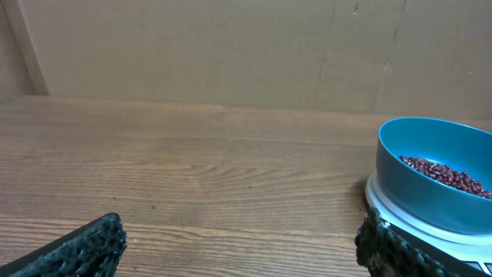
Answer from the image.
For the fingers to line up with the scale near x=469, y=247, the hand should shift 232 mm to the right.
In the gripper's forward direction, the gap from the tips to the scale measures 111 mm.
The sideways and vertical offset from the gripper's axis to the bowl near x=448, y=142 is 282 mm to the right and 84 mm down.
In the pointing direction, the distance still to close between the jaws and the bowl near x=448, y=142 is 237 mm.
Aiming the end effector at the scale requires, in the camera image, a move down.
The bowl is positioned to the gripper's right.
